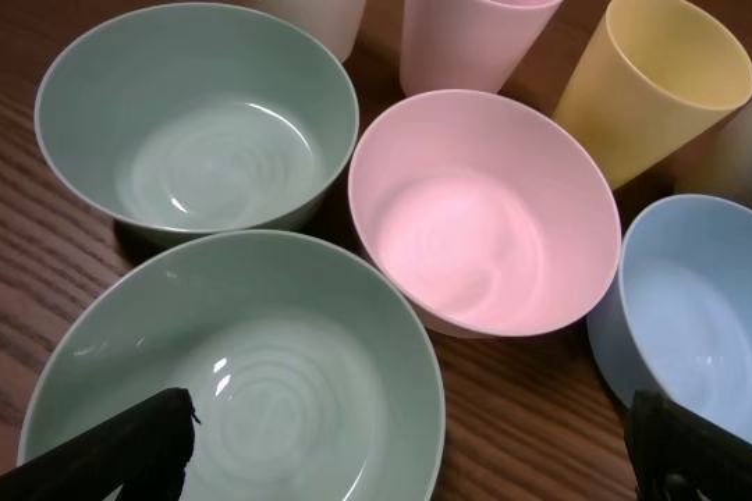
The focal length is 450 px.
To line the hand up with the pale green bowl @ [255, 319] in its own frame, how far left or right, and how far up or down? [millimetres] left 66, then down 37
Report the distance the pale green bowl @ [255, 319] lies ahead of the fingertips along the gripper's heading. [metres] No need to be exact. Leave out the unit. 0.09
